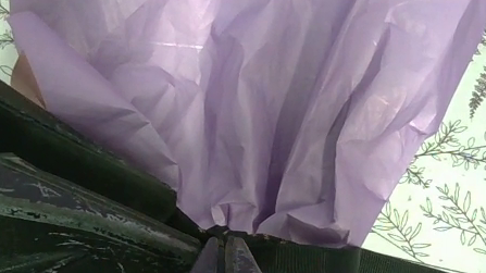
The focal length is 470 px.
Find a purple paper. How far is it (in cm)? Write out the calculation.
Position in the image: (248, 50)
Edge pixels: (39, 85), (456, 85)
Apparent size = 456 − 39 = 417 px
True size ≈ 15.7 cm
Depth = focal length × true size / apparent size = 470 × 15.7 / 417 = 17.7 cm
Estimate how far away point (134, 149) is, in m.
0.180
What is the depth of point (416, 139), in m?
0.176
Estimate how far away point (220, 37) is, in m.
0.195
